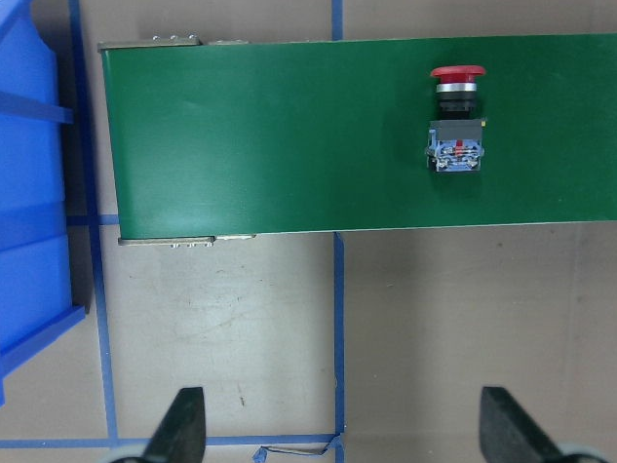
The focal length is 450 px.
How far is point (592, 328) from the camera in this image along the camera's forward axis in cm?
46.0

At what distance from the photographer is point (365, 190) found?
36.7 centimetres

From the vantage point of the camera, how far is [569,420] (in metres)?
0.475

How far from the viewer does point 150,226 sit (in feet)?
1.218

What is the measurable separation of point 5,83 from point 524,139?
0.400 m

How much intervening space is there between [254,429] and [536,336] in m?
0.307

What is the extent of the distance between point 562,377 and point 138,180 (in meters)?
0.458

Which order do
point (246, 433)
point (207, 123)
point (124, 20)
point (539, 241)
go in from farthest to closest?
point (246, 433) > point (539, 241) > point (124, 20) > point (207, 123)

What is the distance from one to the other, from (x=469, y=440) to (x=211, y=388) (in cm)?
27.8

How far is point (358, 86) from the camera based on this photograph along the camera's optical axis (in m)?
0.356

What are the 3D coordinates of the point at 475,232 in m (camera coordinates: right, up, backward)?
(0.164, -0.001, -0.444)

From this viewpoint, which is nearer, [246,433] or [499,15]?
[499,15]

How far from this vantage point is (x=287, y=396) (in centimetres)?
46.8

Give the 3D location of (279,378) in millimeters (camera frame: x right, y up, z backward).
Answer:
(-30, -152, -465)

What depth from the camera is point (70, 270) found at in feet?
1.464

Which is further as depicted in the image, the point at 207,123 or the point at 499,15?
the point at 499,15

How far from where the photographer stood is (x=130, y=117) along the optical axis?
1.177 feet

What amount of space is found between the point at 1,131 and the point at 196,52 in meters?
0.155

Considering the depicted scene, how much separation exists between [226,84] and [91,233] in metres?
0.207

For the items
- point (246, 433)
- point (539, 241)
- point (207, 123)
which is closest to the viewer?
point (207, 123)

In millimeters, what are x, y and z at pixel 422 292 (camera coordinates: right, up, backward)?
(115, -62, -453)

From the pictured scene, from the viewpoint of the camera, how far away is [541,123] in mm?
361

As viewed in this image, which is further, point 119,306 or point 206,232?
point 119,306
